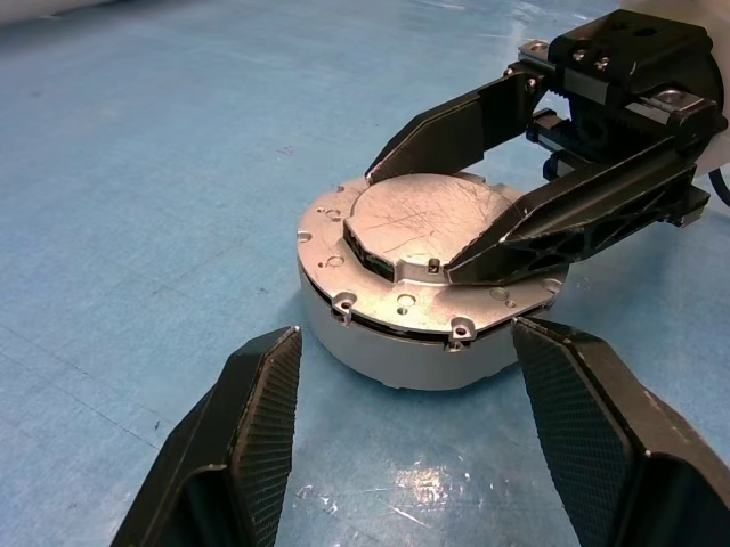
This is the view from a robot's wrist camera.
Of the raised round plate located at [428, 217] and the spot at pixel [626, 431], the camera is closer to the spot at pixel [626, 431].
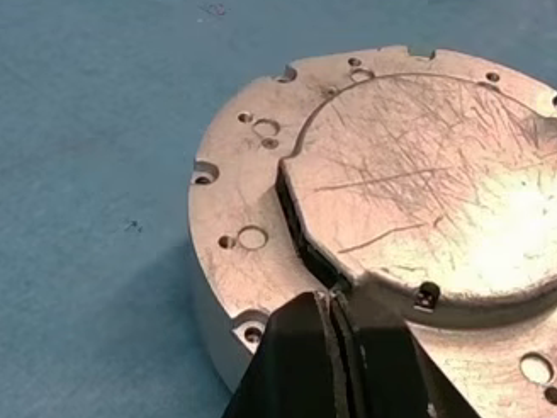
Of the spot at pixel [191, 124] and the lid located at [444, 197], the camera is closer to the lid located at [444, 197].
